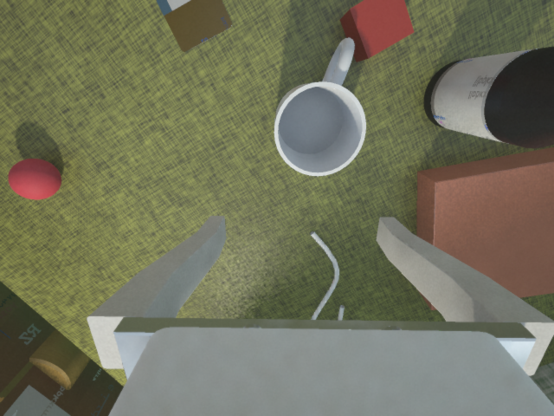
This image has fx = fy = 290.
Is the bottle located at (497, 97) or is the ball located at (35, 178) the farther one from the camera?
The ball
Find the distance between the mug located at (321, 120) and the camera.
29.3cm
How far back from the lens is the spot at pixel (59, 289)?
38.0cm
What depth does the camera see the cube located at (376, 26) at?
23.0cm
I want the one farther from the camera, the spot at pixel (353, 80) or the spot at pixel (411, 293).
The spot at pixel (411, 293)
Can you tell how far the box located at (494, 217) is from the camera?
29.5cm
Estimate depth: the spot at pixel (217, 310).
39.5cm
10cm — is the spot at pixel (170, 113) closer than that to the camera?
No
